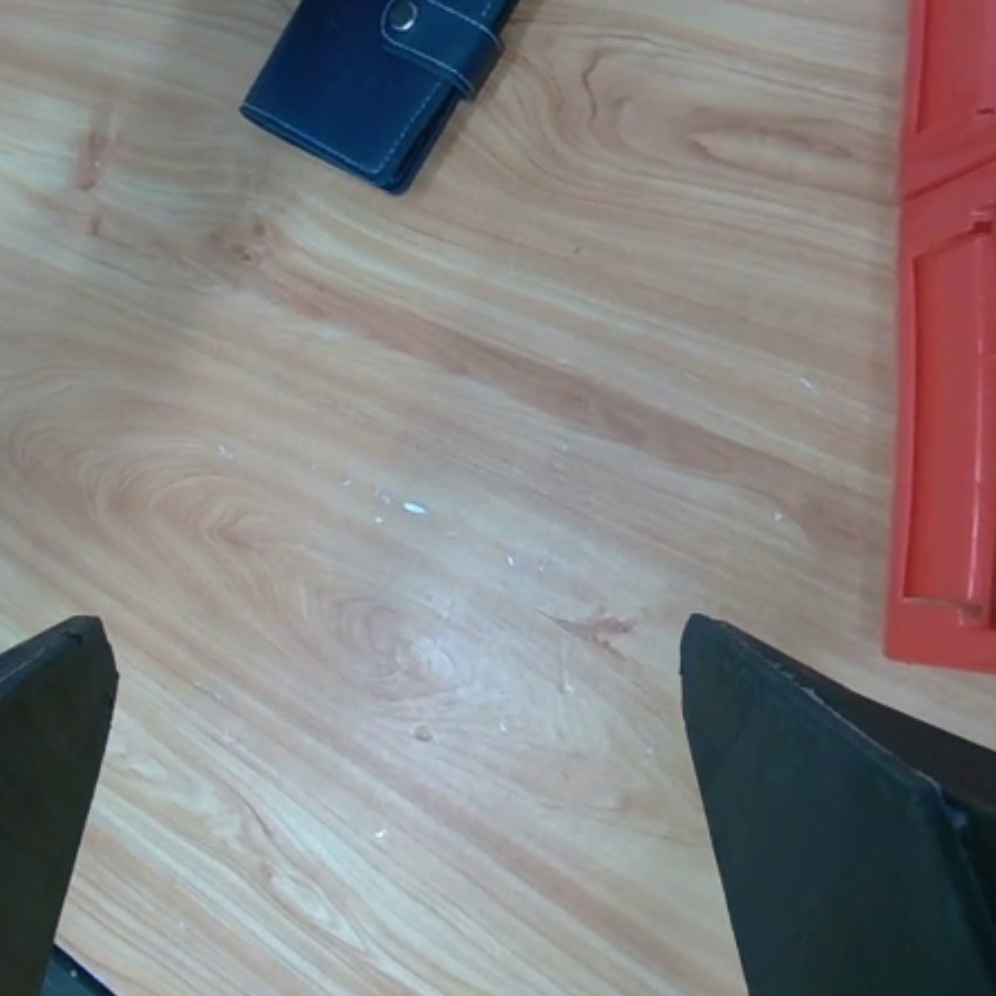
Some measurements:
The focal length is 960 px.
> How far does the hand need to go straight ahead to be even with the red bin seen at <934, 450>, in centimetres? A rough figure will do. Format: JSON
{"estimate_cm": 9}
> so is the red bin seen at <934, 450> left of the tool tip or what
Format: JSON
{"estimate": false}
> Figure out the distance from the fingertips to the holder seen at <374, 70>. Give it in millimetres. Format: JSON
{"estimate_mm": 254}
